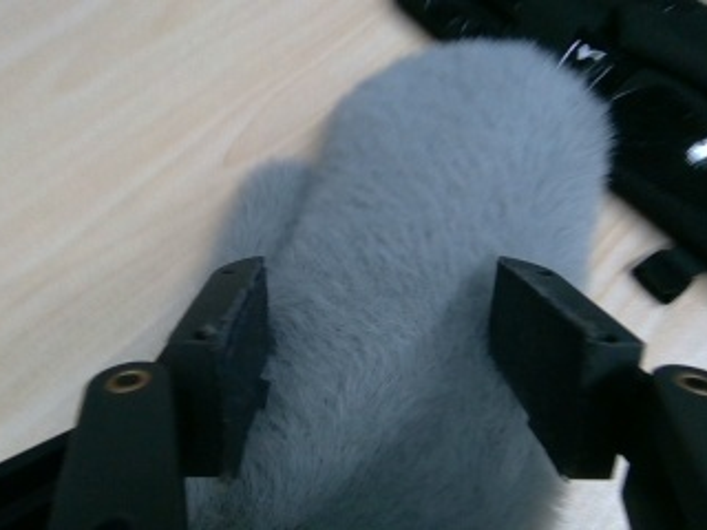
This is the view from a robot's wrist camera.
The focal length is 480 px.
Prompt: Tell me the distance between the camera and the spot at (235, 32). Report lengths in cm.
Response: About 18.1 centimeters.

Prompt: Tell me the distance between the camera and the spot at (210, 197). Report lengths in cm.
Response: About 15.1 centimeters.

Prompt: Tell me the distance between the camera and the spot at (507, 230). Report lengths in cm.
Response: About 12.6 centimeters.

Prompt: Tell me the distance between the camera and the spot at (582, 334). Report lengths in cm.
Response: About 7.1 centimeters.

Prompt: Tell me the distance between the camera and the spot at (155, 71). Report lengths in cm.
Response: About 17.2 centimeters.

Prompt: Tell me the distance between the camera and the spot at (217, 447). Report lengths in cm.
Response: About 7.0 centimeters.

Prompt: Give me the range from the camera to the spot at (62, 244). Report lengths in cm.
Response: About 14.2 centimeters.

